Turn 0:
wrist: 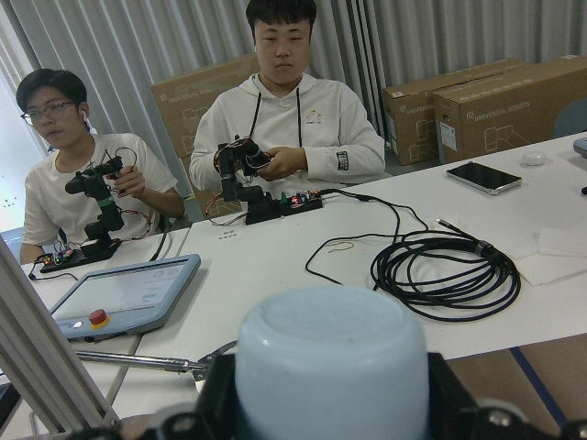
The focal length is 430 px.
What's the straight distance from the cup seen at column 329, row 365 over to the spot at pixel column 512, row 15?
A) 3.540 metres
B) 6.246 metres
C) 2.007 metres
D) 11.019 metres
A

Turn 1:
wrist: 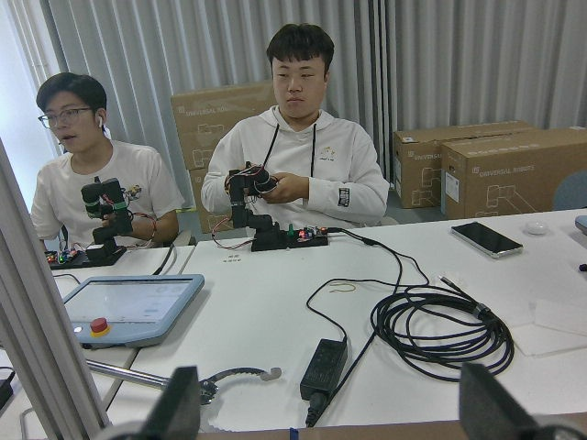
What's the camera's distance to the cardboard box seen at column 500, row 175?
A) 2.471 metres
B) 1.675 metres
A

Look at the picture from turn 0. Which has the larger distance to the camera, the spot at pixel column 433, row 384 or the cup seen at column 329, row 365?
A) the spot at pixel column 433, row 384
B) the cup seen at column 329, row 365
A

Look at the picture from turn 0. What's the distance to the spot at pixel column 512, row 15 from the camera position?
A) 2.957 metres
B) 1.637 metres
A

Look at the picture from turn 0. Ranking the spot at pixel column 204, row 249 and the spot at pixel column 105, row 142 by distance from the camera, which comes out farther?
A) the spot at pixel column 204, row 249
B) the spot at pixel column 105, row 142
B

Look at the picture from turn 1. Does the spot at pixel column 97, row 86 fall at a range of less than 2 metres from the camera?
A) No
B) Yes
B

